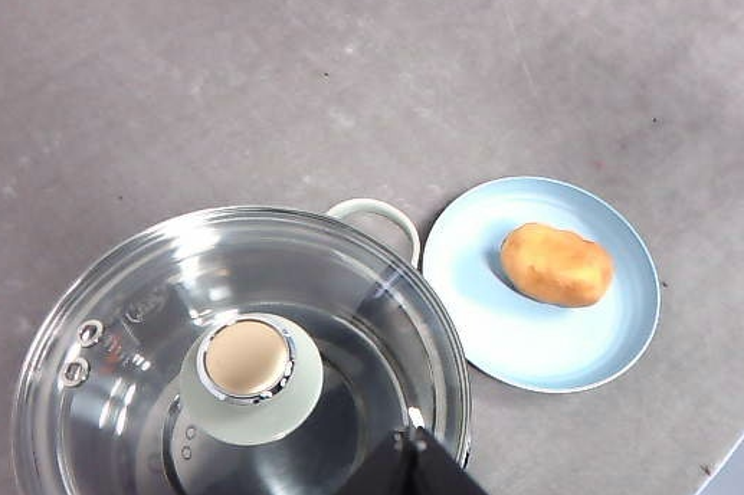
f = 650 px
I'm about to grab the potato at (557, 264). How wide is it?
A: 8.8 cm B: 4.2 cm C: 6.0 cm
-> C
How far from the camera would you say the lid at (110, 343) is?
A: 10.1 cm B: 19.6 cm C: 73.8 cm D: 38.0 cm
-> D
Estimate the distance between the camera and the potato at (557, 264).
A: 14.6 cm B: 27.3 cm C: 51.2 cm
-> C
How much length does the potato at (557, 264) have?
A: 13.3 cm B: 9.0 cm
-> B
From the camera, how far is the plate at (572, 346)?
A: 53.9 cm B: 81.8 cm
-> A
